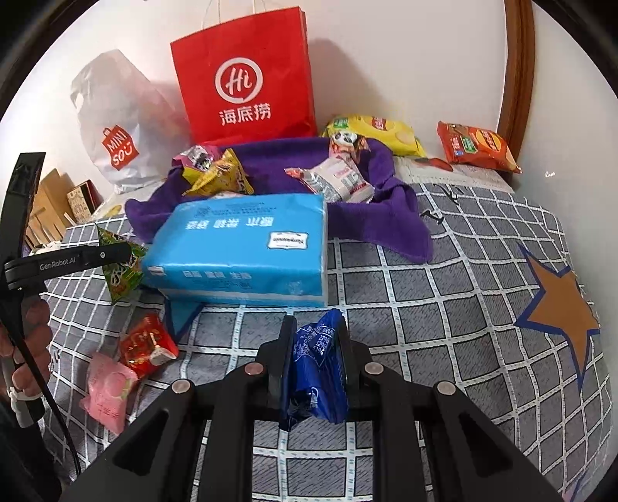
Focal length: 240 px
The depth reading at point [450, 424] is 46 mm.
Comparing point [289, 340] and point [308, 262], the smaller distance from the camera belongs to point [289, 340].
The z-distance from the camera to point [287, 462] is 110 mm.
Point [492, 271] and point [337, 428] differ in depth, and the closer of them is point [337, 428].
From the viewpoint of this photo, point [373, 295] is 197 mm away.
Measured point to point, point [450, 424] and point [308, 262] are 124 mm apart.
